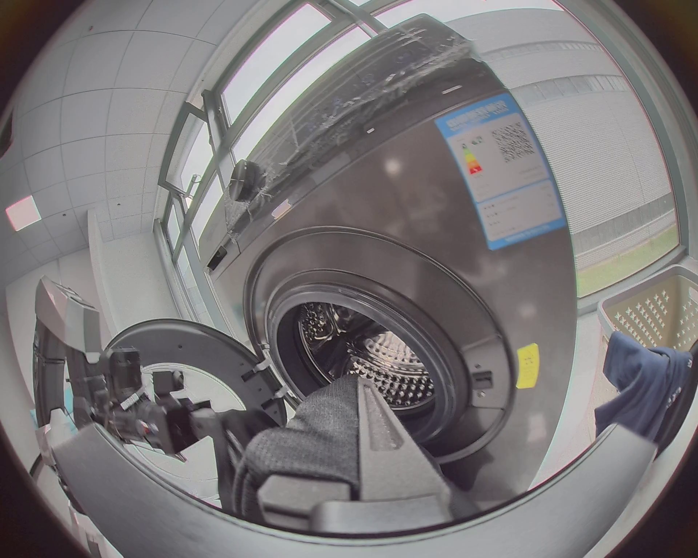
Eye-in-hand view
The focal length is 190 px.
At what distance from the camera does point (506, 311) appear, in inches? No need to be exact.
5
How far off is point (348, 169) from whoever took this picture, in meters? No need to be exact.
0.16
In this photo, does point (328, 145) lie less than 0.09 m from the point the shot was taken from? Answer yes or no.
No
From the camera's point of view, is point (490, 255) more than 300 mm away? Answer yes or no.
No
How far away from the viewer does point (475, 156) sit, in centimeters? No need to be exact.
11
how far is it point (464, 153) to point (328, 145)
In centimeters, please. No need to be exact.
12
